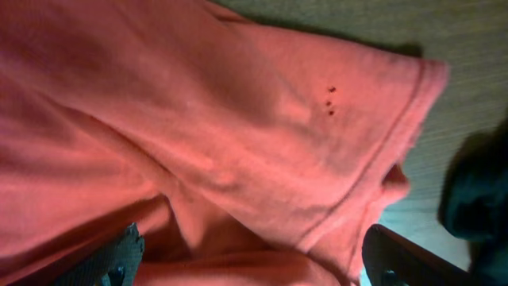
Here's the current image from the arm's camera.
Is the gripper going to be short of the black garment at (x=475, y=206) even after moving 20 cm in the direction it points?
No
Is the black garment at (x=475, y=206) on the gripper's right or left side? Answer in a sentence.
Relative to my fingers, the black garment at (x=475, y=206) is on my right.
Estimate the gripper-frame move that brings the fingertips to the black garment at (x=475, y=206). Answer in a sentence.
Measured from the fingertips in the gripper's frame, the black garment at (x=475, y=206) lies 17.4 cm right, 5.8 cm down and 9.0 cm forward.
